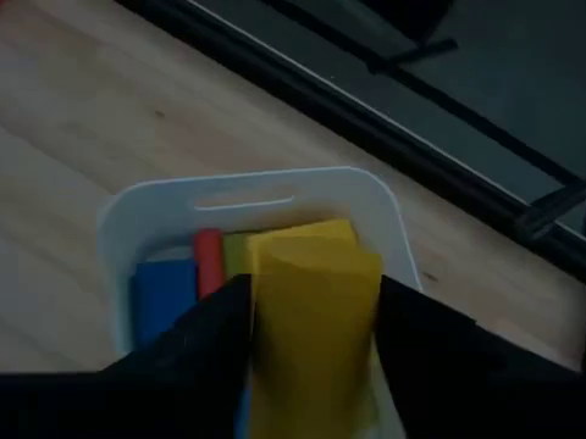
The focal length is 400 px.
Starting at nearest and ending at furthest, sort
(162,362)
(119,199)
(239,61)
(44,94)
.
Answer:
(162,362) → (119,199) → (44,94) → (239,61)

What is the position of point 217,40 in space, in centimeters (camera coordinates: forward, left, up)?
(29.5, 5.6, 13.4)

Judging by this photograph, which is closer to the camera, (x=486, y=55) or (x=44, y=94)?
(x=44, y=94)

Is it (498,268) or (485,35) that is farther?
(485,35)

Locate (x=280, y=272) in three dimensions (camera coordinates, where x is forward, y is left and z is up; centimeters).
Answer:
(8.4, 0.3, -1.1)

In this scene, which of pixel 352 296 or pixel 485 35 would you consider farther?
pixel 485 35

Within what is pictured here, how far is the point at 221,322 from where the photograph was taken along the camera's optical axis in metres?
0.074

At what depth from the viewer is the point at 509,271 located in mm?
308

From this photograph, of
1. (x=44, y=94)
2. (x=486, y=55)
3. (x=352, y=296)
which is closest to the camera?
(x=352, y=296)

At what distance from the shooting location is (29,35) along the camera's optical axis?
0.273 m

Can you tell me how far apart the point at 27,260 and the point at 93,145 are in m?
0.083

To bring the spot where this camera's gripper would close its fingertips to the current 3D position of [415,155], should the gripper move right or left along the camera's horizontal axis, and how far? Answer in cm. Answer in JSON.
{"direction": "right", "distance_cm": 8.6}

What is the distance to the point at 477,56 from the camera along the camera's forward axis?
1.725 meters

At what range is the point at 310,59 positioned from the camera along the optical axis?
1.481 meters

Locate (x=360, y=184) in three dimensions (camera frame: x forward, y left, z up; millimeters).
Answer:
(202, -34, 17)

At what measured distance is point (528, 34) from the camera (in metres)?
1.870

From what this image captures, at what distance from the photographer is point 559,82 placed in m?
1.806

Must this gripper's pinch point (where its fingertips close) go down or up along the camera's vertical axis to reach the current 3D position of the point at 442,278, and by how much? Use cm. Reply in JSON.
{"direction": "down", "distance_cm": 2.4}

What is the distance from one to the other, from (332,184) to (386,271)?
0.168ft

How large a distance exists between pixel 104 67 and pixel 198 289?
7.17 inches

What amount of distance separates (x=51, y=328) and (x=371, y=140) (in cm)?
24.6

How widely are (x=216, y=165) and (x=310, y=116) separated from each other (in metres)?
0.086

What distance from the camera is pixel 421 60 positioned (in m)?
1.625

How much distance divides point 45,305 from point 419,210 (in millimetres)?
258

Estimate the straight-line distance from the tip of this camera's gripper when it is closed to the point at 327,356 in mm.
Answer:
27

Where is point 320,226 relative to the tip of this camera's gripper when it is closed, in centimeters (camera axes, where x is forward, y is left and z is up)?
(11.1, -0.9, 1.5)

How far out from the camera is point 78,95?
0.267 m
